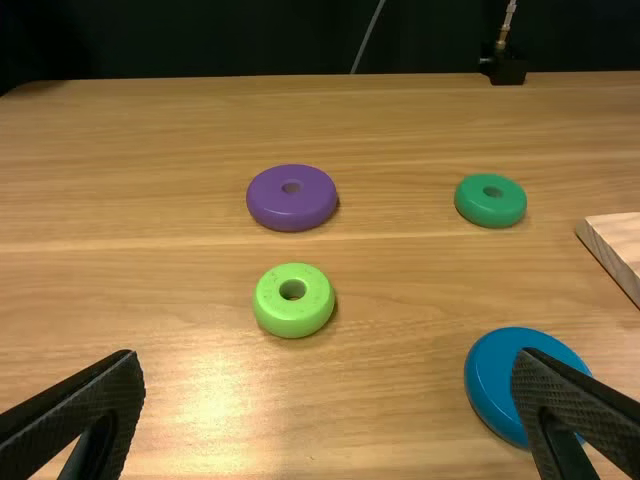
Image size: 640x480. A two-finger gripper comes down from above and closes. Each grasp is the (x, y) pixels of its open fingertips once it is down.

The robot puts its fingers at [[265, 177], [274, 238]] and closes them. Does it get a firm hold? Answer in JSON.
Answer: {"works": true}

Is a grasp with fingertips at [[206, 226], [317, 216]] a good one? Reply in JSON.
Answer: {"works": false, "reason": "finger_hits_object"}

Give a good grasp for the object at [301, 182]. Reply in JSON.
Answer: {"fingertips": [[239, 205], [344, 198]]}

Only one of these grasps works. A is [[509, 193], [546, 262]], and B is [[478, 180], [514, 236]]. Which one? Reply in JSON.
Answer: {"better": "B", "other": "finger_hits_object"}

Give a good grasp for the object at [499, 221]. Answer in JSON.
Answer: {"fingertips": [[442, 193], [536, 220]]}

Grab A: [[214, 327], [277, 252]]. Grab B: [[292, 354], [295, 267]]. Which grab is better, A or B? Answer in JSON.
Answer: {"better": "B", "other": "misses"}

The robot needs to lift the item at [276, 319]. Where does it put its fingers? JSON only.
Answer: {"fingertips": [[238, 312], [348, 301]]}

